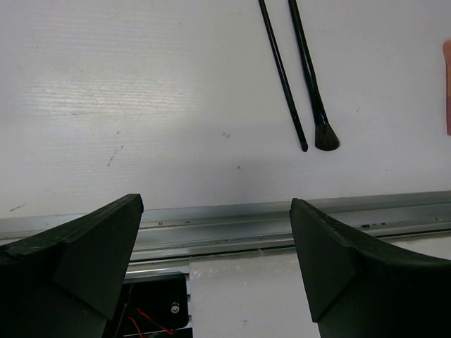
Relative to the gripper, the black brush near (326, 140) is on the right.
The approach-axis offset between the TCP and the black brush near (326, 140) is 0.155 m.
